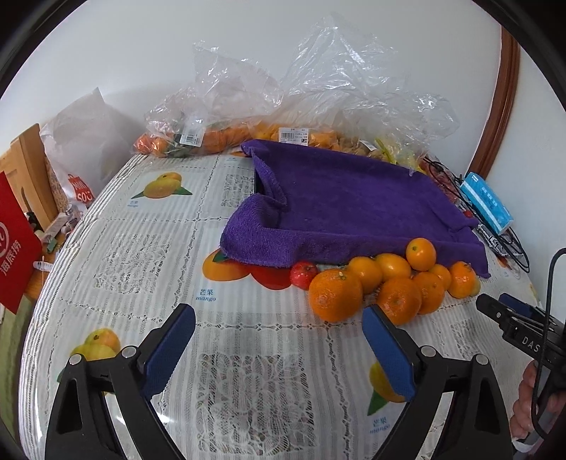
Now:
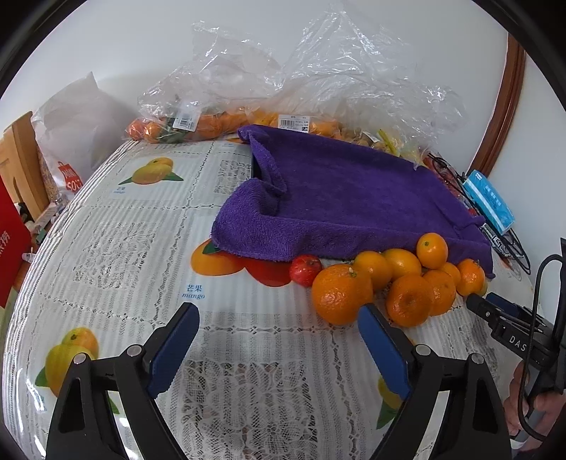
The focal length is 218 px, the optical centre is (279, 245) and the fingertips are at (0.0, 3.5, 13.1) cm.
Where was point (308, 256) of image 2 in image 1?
[305, 262]
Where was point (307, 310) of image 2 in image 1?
[305, 309]
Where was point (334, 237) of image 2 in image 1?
[328, 245]
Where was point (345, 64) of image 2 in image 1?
[338, 81]
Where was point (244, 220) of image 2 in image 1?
[248, 232]
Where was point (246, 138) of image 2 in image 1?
[249, 153]
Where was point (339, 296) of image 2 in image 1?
[331, 297]
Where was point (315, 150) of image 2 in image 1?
[313, 162]
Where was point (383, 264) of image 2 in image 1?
[373, 268]
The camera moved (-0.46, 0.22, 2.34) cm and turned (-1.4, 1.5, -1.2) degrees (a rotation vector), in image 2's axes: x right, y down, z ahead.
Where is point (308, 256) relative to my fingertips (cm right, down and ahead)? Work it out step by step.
In image 1: (305, 262)
Lens distortion: small
Corrected for the turn = (305, 262) rotated by (1.4, -1.5, 1.2) degrees = (299, 257)
Parallax in x = 299 - 308 = -9 px, too small to triangulate
Estimated depth ≈ 16.0 cm
Right of the camera = (x - centre x) · depth / focal length = (308 - 279) · 16.0 / 218 = 2.1 cm
Down from the camera = (y - centre y) · depth / focal length = (256 - 245) · 16.0 / 218 = 0.8 cm
Offset = (right, down, depth) - fingertips = (2.1, 0.8, 16.0) - (0.0, 3.5, 13.1) = (2.1, -2.7, 2.9) cm
Would the fingertips close on that exact spot? no
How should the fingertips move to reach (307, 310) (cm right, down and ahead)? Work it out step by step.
In image 1: (305, 309)
Lens distortion: small
Corrected for the turn = (305, 309) rotated by (1.4, -1.5, 1.2) degrees = (298, 304)
Parallax in x = 298 - 307 = -9 px, too small to triangulate
Estimated depth ≈ 15.1 cm
Right of the camera = (x - centre x) · depth / focal length = (307 - 279) · 15.1 / 218 = 1.9 cm
Down from the camera = (y - centre y) · depth / focal length = (310 - 245) · 15.1 / 218 = 4.5 cm
Offset = (right, down, depth) - fingertips = (1.9, 4.5, 15.1) - (0.0, 3.5, 13.1) = (1.9, 1.0, 2.0) cm
Would the fingertips close on that exact spot? no
